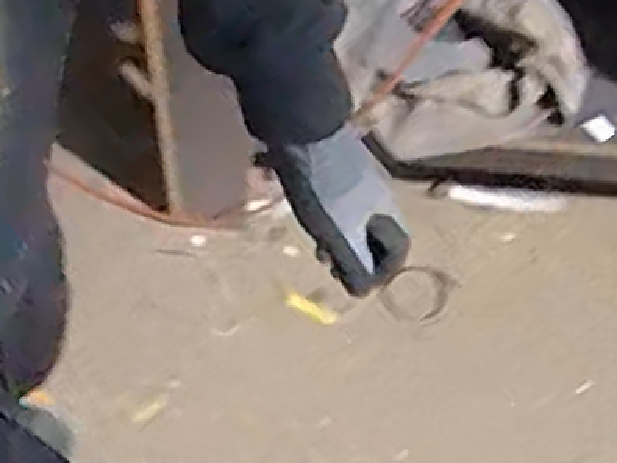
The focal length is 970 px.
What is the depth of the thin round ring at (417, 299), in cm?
154.1
